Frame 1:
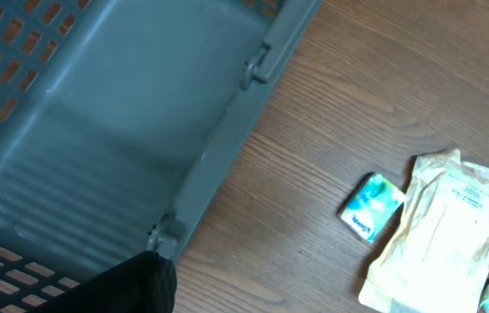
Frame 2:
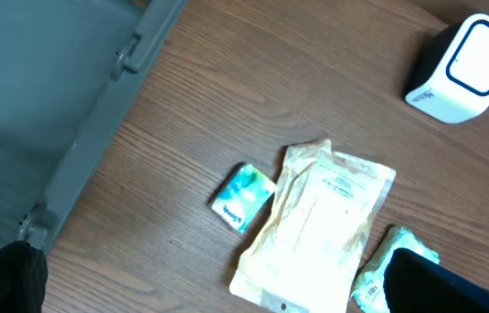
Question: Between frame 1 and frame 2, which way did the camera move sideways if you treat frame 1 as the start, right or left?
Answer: right

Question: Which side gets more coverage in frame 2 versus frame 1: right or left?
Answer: right

